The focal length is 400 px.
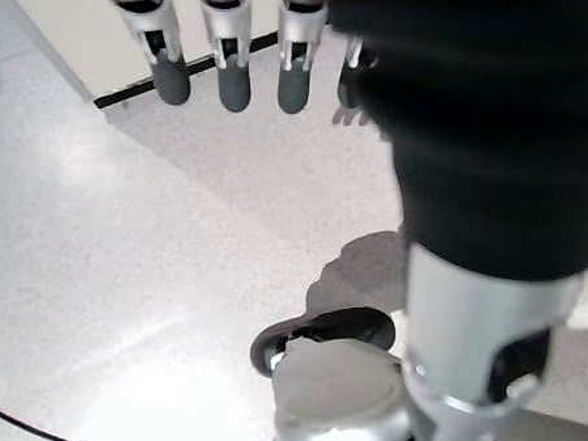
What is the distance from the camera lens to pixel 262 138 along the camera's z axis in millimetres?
588

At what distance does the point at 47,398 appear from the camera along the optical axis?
445mm

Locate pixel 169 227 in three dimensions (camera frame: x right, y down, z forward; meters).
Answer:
(-0.168, 0.009, 0.531)

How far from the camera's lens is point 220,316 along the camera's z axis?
48.8 cm

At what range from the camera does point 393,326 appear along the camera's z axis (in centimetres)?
48.8

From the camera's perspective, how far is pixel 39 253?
508mm

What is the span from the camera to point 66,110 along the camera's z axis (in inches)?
23.01

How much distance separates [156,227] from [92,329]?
151mm

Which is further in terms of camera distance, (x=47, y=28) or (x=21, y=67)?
(x=21, y=67)

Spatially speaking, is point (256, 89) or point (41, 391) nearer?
point (41, 391)

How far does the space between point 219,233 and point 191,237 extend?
37mm

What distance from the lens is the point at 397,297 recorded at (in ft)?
1.66

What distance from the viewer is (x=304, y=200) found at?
0.55 metres

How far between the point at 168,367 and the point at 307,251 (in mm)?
223

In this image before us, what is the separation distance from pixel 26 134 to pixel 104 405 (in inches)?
15.77

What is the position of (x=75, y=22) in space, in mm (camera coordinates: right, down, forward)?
(-232, -208, 425)

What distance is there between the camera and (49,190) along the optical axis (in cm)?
54.2

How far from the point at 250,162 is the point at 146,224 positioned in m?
0.17

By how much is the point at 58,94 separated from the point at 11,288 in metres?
0.29

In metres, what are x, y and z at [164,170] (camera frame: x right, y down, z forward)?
(-0.184, -0.070, 0.562)
